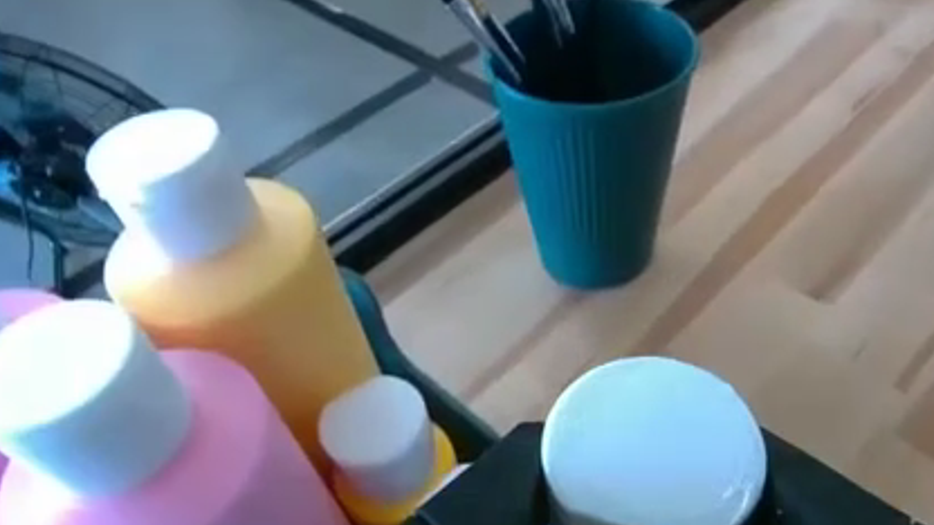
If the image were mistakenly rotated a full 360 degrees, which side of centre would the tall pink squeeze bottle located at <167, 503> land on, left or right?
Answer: Left
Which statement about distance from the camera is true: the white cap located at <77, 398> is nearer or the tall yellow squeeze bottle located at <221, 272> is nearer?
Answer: The white cap is nearer
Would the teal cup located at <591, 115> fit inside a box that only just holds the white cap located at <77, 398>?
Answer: No
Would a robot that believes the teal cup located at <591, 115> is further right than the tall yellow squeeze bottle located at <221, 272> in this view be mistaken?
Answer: No
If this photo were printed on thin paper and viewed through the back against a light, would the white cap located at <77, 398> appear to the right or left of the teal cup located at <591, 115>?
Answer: Right
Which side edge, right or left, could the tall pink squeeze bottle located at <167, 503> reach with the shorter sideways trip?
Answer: Left
